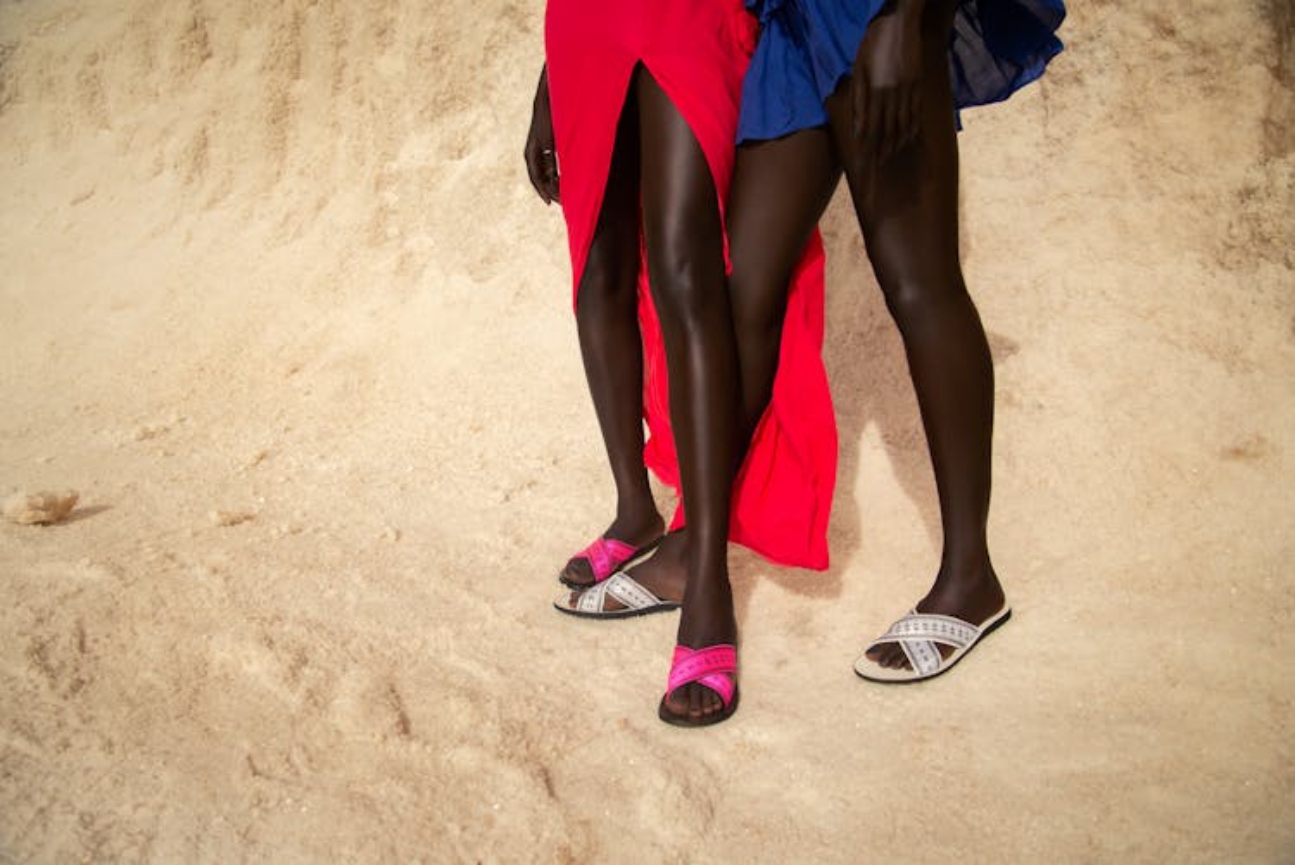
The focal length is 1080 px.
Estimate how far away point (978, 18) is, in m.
1.30
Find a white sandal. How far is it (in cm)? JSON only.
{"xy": [926, 644], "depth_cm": 130.8}
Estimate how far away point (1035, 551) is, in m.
1.60
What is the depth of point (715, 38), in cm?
125.9
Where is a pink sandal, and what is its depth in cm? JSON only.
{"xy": [606, 558], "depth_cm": 157.2}
